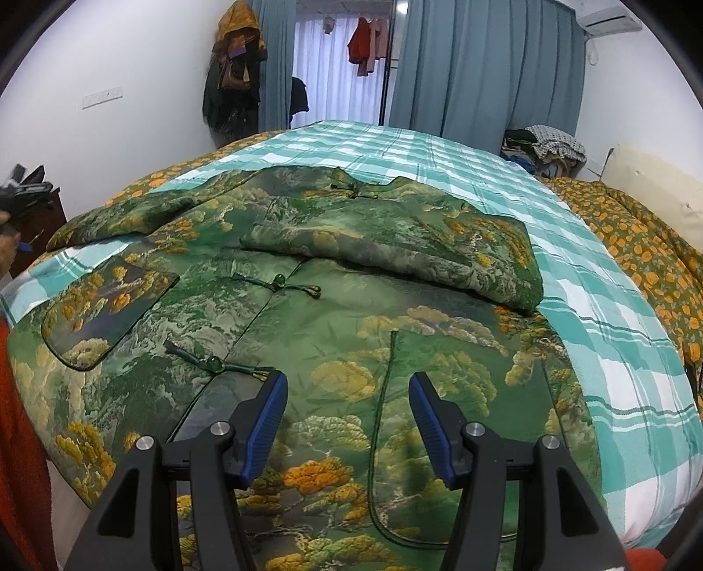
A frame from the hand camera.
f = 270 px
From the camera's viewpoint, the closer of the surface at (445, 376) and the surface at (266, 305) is the surface at (445, 376).
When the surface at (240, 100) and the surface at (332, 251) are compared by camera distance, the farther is the surface at (240, 100).
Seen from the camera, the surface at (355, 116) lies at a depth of 311.2 cm.
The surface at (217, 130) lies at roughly 184.6 cm from the camera.
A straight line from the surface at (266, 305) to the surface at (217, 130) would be 250.1 cm long.
